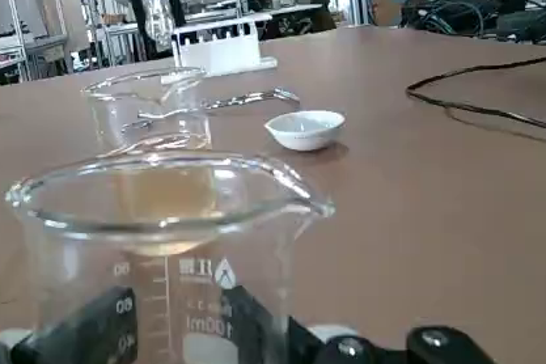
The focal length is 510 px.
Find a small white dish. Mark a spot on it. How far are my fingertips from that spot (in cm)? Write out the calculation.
Where the fingertips would meet: pixel (184, 287), depth ≈ 15.6 cm
Small white dish: pixel (296, 130), depth ≈ 45.4 cm
Forward = object depth − fingertip depth = 45.4 − 15.6 = 29.8 cm
Right of the fingertips ≈ 8.4 cm
Down from the fingertips ≈ -3.6 cm
Straight-line distance = √(forward² + right² + down²) = √(29.8² + 8.4² + (-3.6)²) = 31.2 cm
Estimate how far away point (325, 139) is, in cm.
42.7
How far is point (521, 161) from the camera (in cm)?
35.2
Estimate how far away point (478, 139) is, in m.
0.409
